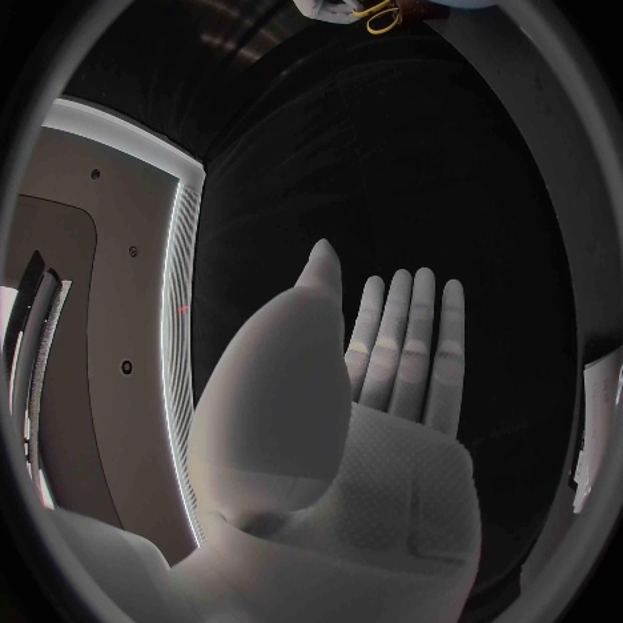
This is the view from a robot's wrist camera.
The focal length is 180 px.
- camera-to-point at (405, 265) distance: 46.8 cm
- the point at (397, 168) z distance from camera: 47.5 cm
- camera-to-point at (204, 237) distance: 115.4 cm
- the point at (207, 348) distance from viewpoint: 106.6 cm
- camera-to-point at (172, 316) distance: 109.8 cm
- estimated depth of the point at (260, 222): 81.2 cm
